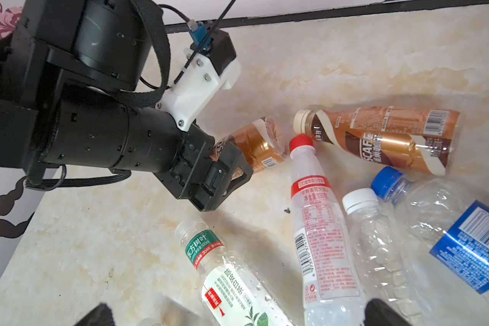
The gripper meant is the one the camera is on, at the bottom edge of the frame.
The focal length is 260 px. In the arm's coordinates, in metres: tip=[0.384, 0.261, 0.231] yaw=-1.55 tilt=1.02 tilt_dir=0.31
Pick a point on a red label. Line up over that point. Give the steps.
Red label: at (311, 181)
Going straight down, the gripper lands at: (313, 314)
Offset right in the picture ≈ 0.013 m
Offset up in the picture ≈ 0.116 m
Picture right, in the arm's axes = (cos(yaw), sin(yaw)) = (cos(-1.55), sin(-1.55)) = (0.021, -1.000)
Picture up, in the arm's axes = (-sin(yaw), cos(yaw)) = (1.000, 0.021)
Move = offset right × picture right + offset up × picture up = 0.013 × (0.021, -1.000) + 0.116 × (1.000, 0.021) = (0.116, -0.011) m
Goal = tip + move = (0.384, 0.261) + (0.116, -0.011) = (0.500, 0.250) m
Length of the move = √(0.116² + (-0.011)²) = 0.117 m
Lined up before the move (within 0.02 m)? 0.117 ≥ 0.02, so no
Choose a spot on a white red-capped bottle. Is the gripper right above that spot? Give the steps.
White red-capped bottle: at (334, 300)
Going straight down, the gripper lands at: (313, 314)
Offset right in the picture ≈ 0.019 m
Offset up in the picture ≈ 0.009 m
Picture right, in the arm's axes = (cos(yaw), sin(yaw)) = (cos(-1.55), sin(-1.55)) = (0.021, -1.000)
Picture up, in the arm's axes = (-sin(yaw), cos(yaw)) = (1.000, 0.021)
Move = offset right × picture right + offset up × picture up = 0.019 × (0.021, -1.000) + 0.009 × (1.000, 0.021) = (0.009, -0.019) m
Goal = tip + move = (0.384, 0.261) + (0.009, -0.019) = (0.393, 0.242) m
Length of the move = √(0.009² + (-0.019)²) = 0.021 m
Lined up (within 0.02 m)? 0.021 ≥ 0.02, so no
